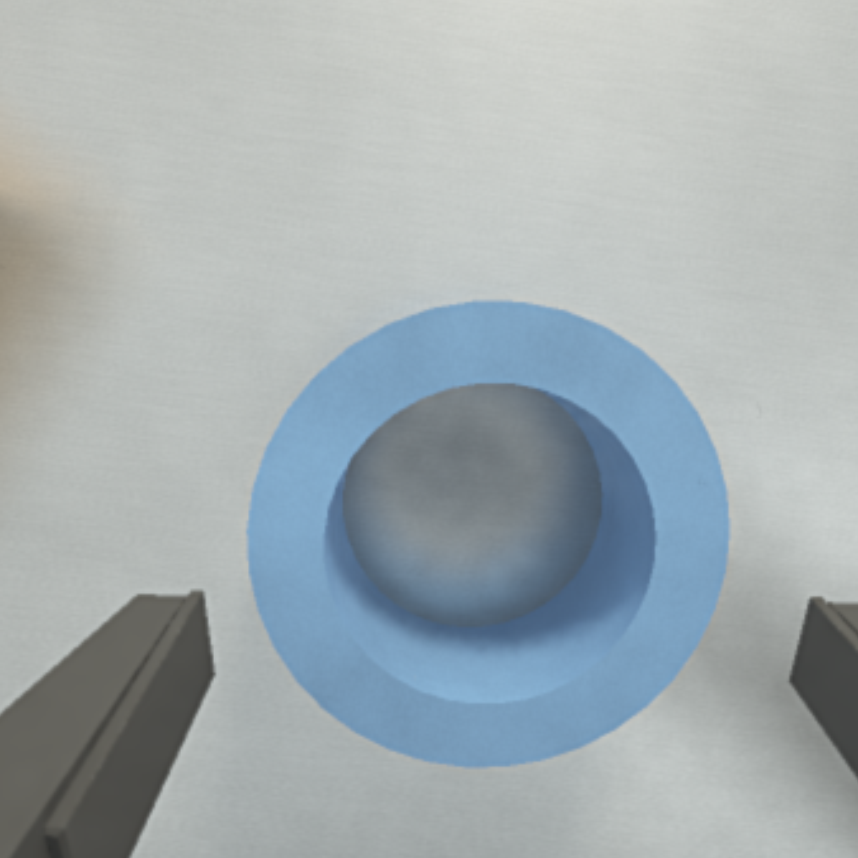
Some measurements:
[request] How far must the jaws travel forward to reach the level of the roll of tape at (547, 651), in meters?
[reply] Approx. 0.071 m.
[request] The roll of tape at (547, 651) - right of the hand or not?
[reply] yes
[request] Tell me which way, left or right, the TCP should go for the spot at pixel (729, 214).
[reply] Pretty sure it's right.
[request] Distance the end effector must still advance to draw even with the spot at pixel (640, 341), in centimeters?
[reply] I'd say 11.5 cm.
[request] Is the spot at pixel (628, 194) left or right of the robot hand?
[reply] Confirmed: right.
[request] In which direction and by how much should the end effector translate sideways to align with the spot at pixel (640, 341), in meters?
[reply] Estimate: 0.047 m right.
